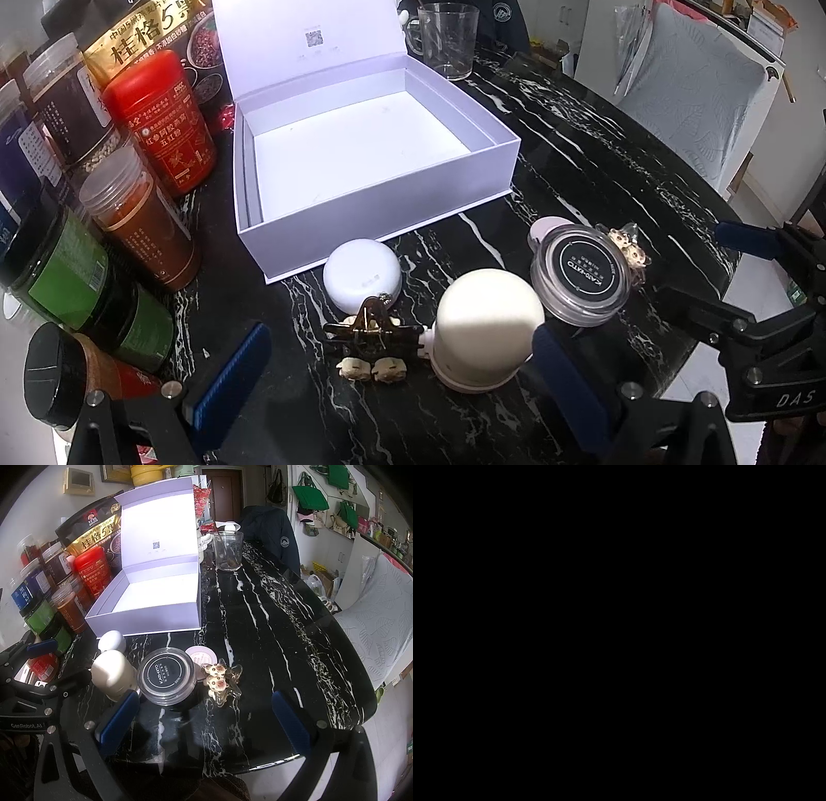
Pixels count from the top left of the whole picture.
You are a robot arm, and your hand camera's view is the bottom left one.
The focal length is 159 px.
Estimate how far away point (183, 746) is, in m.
0.158
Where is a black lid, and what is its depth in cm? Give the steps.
Location: (166, 676)
Opposite edges: (142, 694), (191, 658)
Span in pixels = √((191 − 142)² + (694 − 658)²) = 61 px
True span ≈ 6.6 cm
Depth = focal length × true span / span in pixels = 159 × 6.6 / 61 = 17.2 cm
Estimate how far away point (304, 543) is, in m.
1.605
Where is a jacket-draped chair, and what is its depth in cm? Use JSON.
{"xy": [271, 535], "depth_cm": 54.0}
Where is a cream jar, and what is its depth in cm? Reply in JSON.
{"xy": [114, 674], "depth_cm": 15.2}
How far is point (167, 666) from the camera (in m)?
0.169
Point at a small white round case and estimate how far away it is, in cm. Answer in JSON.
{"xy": [112, 640], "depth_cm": 22.5}
